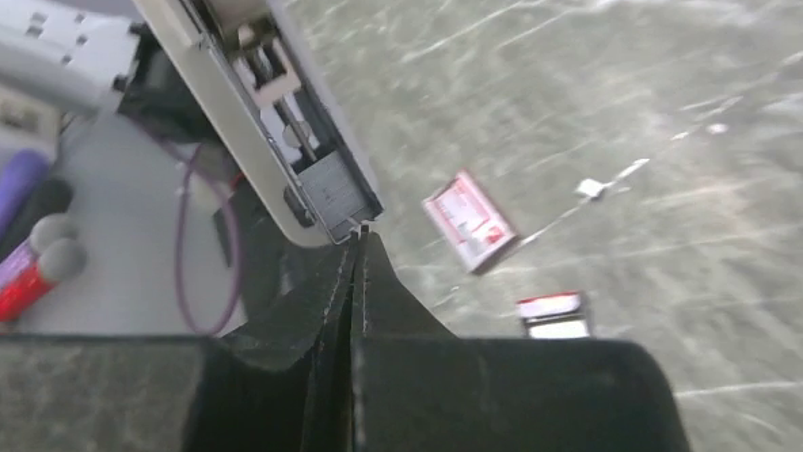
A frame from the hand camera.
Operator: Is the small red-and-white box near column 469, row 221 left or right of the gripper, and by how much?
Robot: 67 millimetres to the right
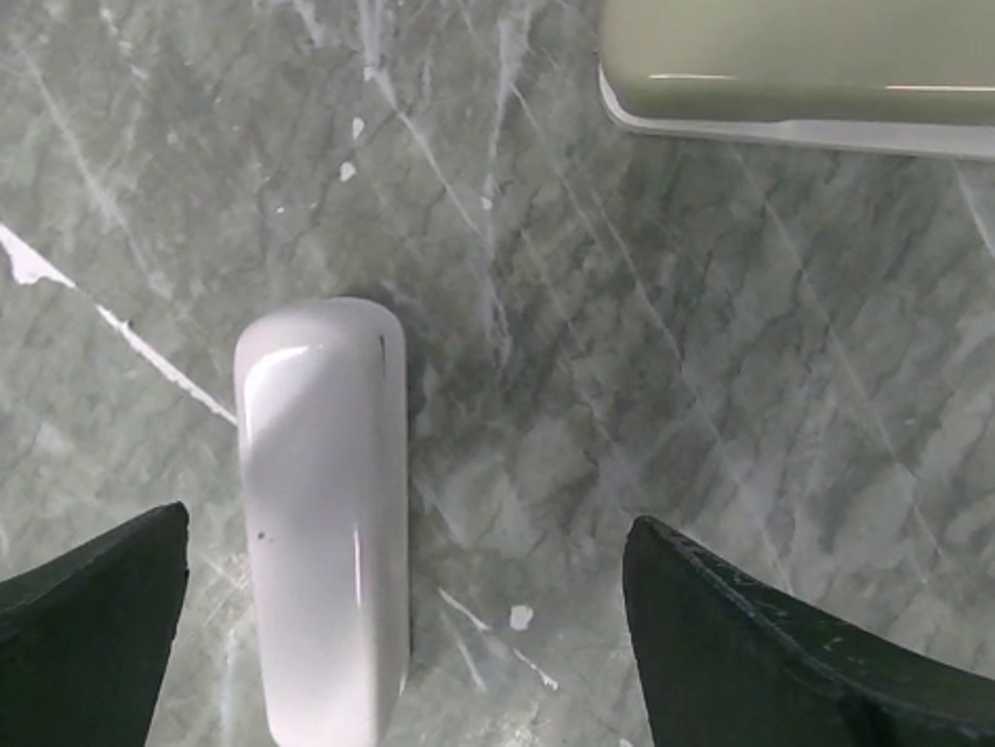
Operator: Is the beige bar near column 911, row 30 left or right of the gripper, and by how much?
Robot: 89 millimetres to the right
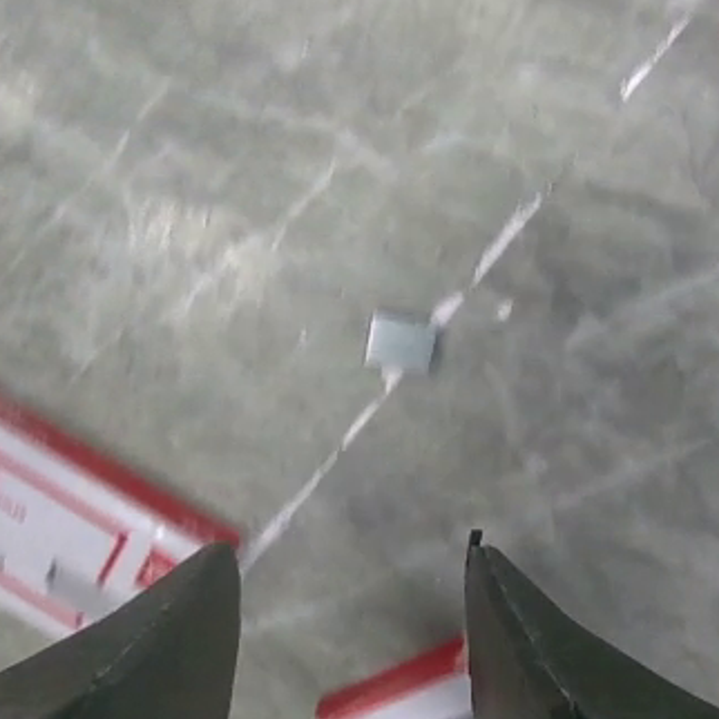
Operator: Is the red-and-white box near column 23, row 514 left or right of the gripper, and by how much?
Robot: 68 millimetres to the left
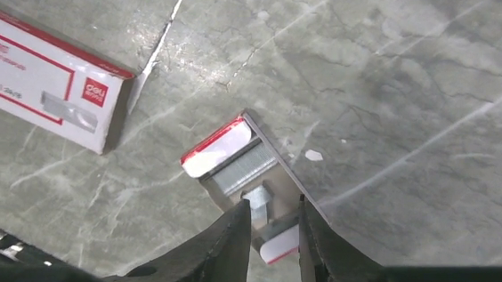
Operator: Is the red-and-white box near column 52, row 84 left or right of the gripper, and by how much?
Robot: 96 millimetres to the left
